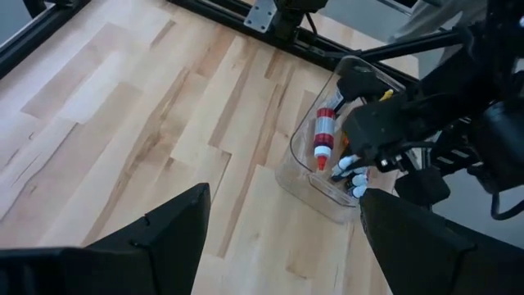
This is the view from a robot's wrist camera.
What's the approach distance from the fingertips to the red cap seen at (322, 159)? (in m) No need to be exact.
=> Approx. 0.32 m.
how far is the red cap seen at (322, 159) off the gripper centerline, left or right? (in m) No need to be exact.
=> Right: 0.09 m.
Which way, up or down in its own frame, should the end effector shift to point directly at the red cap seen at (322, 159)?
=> Down.
